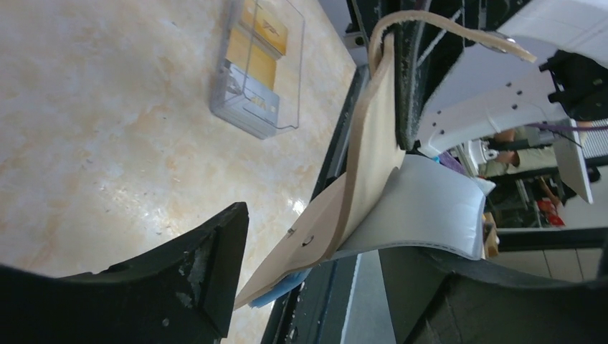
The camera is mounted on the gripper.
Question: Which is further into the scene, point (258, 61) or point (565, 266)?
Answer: point (565, 266)

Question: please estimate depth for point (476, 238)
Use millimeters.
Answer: 94

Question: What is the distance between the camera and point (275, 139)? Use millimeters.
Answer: 464

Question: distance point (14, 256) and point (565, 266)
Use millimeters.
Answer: 5061

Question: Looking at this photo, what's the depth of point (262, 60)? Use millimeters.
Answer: 444

